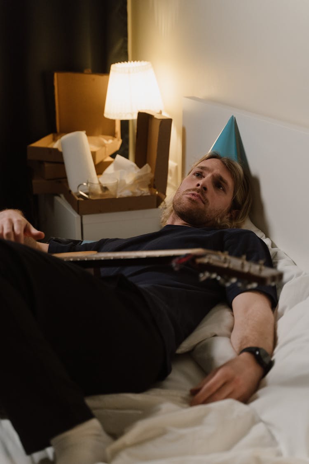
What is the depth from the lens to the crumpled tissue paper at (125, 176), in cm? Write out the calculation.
Opposite edges: (99, 178), (152, 178)
Actual size across the line of sight ≈ 25.1 cm
Apparent size = 152 - 99 = 53 px
Focal length ≈ 500 px
Distance = focal length × actual size / apparent size = 500 × 25.1 / 53 = 236.8 cm
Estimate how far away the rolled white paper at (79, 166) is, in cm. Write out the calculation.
Opposite edges: (70, 132), (83, 185)
Actual size across the line of sight ≈ 25.3 cm
Apparent size = √((83 - 70)² + (185 - 132)²) = 55 px
Distance = focal length × actual size / apparent size = 500 × 25.3 / 55 = 230.0 cm
